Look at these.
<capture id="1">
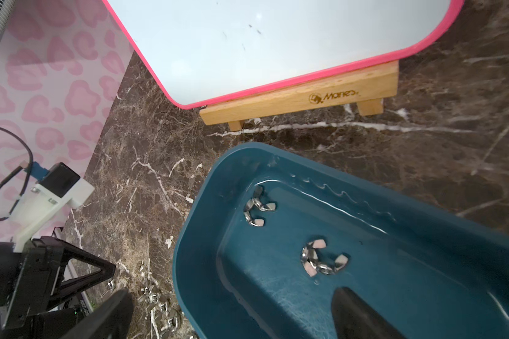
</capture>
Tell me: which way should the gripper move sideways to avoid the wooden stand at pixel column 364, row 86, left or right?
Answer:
left
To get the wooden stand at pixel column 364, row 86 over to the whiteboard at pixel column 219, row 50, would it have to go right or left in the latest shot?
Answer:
left
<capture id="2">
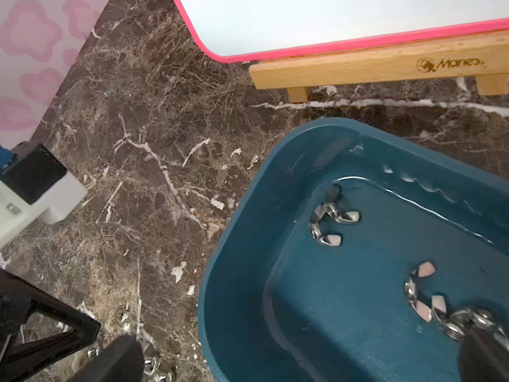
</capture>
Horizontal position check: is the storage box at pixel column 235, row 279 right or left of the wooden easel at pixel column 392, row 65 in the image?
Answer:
left
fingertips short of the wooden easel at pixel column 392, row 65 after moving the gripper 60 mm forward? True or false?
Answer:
true
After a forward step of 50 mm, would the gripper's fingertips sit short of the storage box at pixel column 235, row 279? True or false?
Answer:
true
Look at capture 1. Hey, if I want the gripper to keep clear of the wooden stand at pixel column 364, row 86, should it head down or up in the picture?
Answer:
down
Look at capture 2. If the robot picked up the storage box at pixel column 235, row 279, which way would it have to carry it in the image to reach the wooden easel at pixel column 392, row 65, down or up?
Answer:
up
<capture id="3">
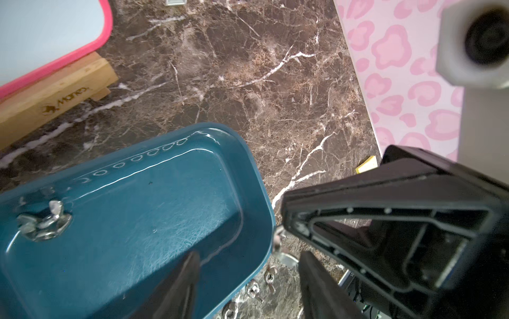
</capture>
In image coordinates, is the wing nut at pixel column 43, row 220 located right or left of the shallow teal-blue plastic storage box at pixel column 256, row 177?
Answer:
left
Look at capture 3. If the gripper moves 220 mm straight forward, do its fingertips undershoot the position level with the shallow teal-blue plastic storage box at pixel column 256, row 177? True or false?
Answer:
false
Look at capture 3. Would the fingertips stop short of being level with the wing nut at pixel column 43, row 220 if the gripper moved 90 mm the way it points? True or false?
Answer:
false
